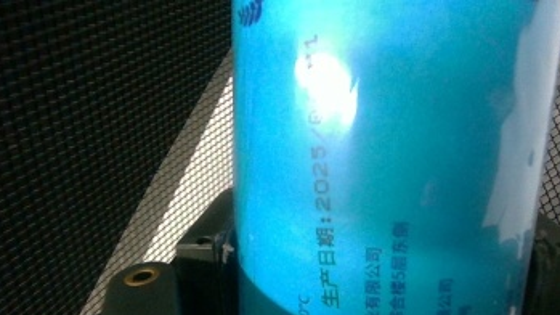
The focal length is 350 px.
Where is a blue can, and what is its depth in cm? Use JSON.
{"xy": [392, 184], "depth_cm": 5.3}
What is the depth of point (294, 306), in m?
0.06
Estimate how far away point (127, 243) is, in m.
0.26
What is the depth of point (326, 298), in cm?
5.9
